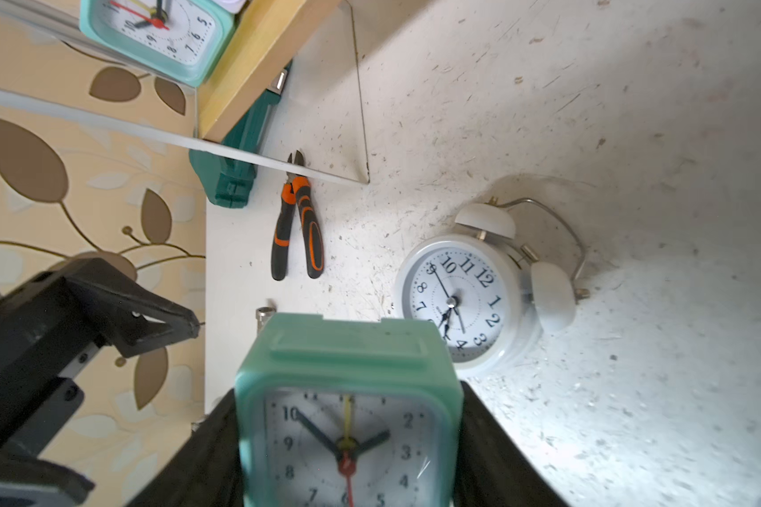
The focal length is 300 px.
In the wrist camera image, what side-to-side and up-down translation aligns the tool tip with the teal clock @ (144, 14), in cm? Use a full sentence. -> For a straight-on approach to the teal clock @ (144, 14), shift the end effector 10.1 cm left and 11.4 cm up.
how far in front of the tool tip is the teal clock @ (144, 14), along the approach
Measure in cm. Use a full sentence. -> In the gripper's forward direction, the gap from the tips to the teal clock @ (144, 14) measures 11.6 cm.
